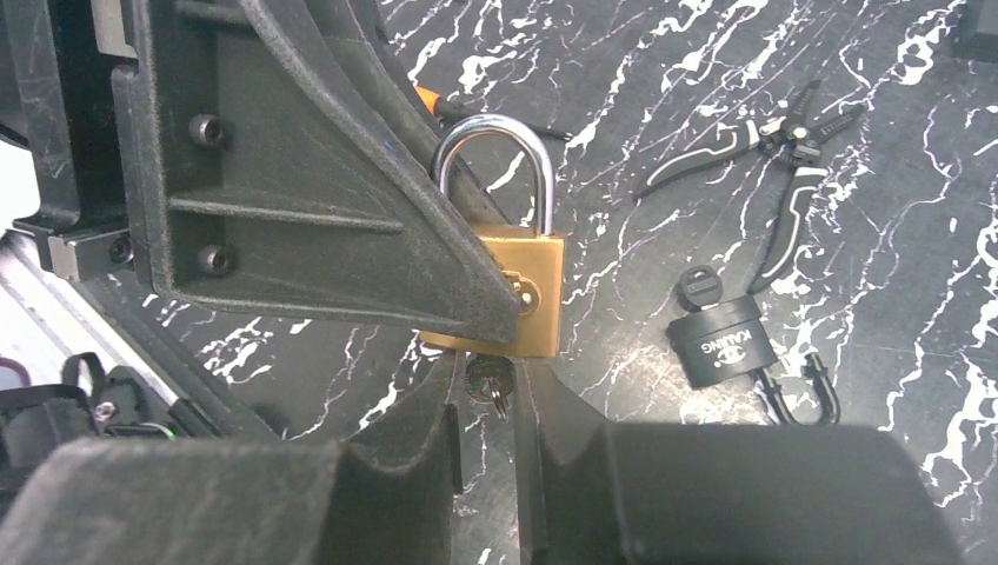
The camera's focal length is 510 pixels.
**Question:** If the picture were mirrored horizontally, on which side of the black padlock @ <718, 338> would the steel shackle show up, right or left?
**Answer:** right

**Question:** If the steel shackle and the black padlock @ <718, 338> were slid sideways until both sat on one line of sight from the camera, which would be hidden behind the other, the steel shackle or the black padlock @ <718, 338>?
**Answer:** the black padlock

**Question:** With depth measured from the camera, does `depth(the steel shackle) < depth(the black padlock @ <718, 338>)` hold?
**Answer:** yes

**Question:** If a cursor that belongs on the brass padlock @ <529, 247> sat on the black padlock @ <718, 338> instead, which way would it be off, right or left?
**Answer:** right

